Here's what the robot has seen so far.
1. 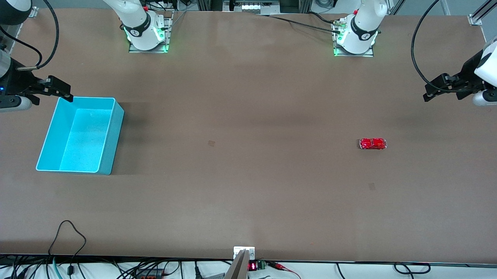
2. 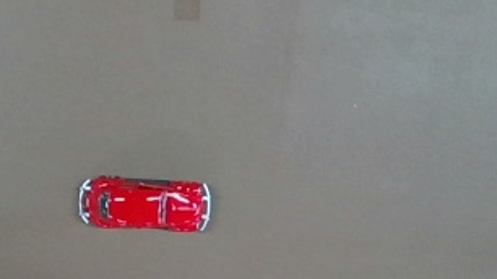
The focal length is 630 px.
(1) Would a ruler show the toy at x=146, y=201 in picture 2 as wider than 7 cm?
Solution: No.
